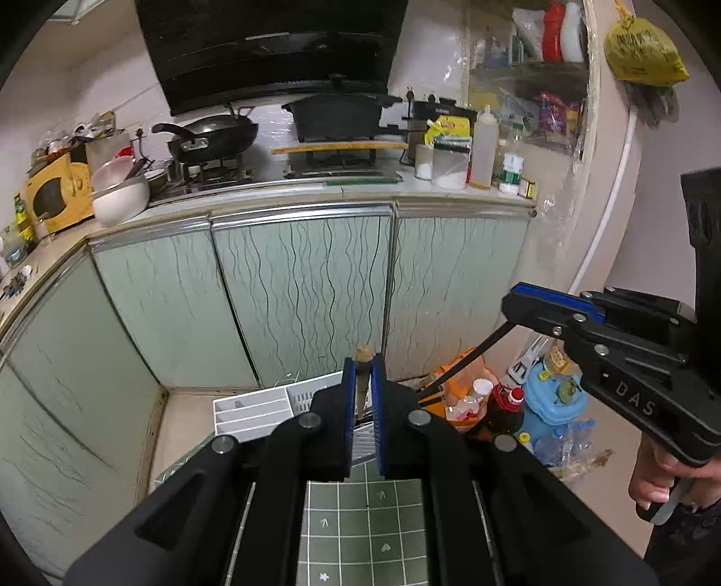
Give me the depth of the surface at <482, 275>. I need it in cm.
Roughly 79 cm from the viewpoint.
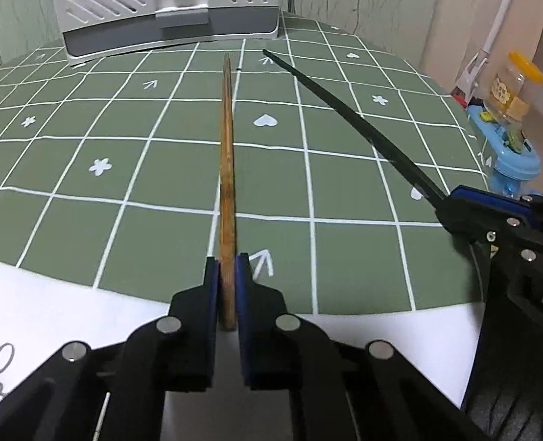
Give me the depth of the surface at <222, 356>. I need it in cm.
Roughly 11 cm from the viewpoint.
